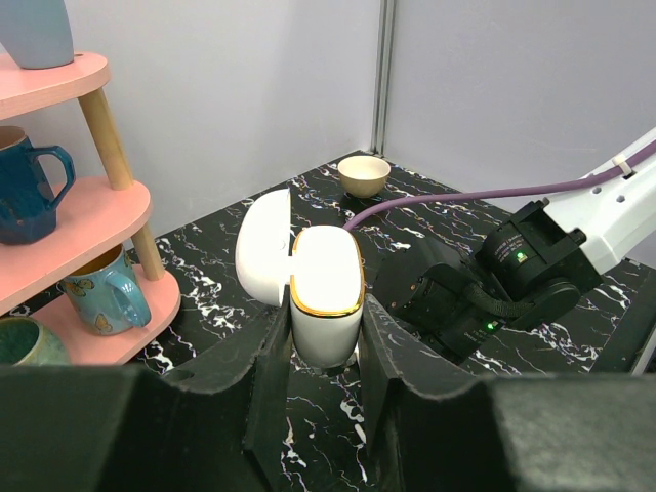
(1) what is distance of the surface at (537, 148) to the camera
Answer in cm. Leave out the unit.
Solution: 81.9
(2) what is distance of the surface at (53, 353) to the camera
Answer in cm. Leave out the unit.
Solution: 45.1
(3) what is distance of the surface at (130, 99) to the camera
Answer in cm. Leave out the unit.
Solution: 63.4
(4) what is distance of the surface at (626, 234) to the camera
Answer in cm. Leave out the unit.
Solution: 30.0
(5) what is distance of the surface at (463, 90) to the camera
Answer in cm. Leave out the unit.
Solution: 88.3
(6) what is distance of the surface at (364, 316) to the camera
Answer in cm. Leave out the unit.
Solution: 11.8
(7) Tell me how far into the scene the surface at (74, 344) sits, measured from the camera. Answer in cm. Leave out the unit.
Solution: 54.0
